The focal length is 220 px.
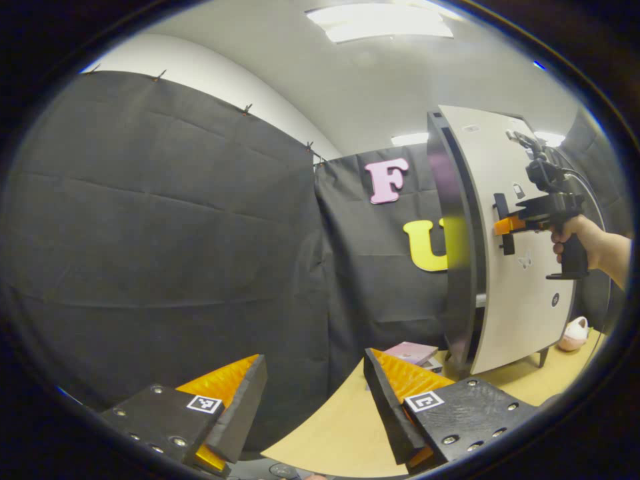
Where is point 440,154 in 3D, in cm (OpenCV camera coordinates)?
(41.1, -32.8, 58.6)

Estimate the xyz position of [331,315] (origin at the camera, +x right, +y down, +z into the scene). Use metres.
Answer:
(0.070, 0.514, 1.215)

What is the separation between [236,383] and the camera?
9.2cm

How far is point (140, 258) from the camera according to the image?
1.526 ft

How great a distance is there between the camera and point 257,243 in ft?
3.025

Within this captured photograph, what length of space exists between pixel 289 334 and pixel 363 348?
46.0 centimetres

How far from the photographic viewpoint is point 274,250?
1013mm

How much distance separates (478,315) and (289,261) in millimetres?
898

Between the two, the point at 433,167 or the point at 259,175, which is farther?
the point at 259,175

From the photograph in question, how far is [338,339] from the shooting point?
44.99 inches

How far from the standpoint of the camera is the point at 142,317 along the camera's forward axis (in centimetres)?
42.4

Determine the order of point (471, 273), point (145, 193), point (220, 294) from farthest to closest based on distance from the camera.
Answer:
point (220, 294) > point (145, 193) > point (471, 273)

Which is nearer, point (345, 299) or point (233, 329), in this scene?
point (233, 329)

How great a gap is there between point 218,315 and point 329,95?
281.7 centimetres

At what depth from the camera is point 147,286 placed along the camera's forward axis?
46.9 centimetres

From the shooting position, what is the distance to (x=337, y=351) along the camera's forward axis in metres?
1.127

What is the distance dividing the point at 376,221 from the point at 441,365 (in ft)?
3.227
